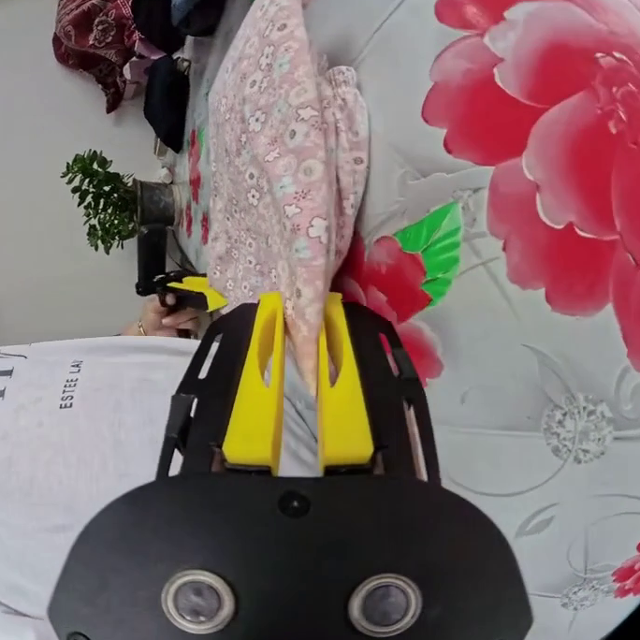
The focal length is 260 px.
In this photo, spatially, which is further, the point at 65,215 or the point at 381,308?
the point at 65,215

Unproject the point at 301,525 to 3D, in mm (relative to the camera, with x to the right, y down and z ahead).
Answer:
(-2, 41, 43)

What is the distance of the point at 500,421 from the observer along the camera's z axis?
109 millimetres

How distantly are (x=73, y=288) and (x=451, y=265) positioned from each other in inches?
65.46

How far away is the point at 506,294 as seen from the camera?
98 millimetres

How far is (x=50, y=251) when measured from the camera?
870mm

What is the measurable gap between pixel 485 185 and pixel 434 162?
0.029m

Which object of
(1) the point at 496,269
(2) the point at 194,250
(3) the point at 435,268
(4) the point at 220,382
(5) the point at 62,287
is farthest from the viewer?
(5) the point at 62,287

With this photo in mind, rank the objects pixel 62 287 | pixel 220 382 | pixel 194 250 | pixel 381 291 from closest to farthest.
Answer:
1. pixel 220 382
2. pixel 381 291
3. pixel 194 250
4. pixel 62 287

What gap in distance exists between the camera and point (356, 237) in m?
0.166

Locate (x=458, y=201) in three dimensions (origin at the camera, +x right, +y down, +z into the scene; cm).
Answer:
(6.4, -5.2, 10.4)

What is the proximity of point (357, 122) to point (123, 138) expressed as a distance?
4.797 feet

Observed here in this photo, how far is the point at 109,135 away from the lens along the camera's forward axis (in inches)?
32.27

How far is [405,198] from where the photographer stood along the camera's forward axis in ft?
0.421

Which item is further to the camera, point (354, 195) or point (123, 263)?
point (123, 263)

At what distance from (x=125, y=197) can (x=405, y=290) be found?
109.0 centimetres

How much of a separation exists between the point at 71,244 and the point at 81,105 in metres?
0.737

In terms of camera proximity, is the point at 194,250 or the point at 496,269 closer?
the point at 496,269

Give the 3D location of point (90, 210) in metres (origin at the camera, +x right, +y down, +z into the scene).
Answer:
(-0.876, -0.411, 0.708)

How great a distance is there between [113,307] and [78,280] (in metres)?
0.260

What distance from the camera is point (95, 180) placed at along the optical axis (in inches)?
24.87

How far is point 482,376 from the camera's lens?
4.54 inches

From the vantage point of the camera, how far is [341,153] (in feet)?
0.419
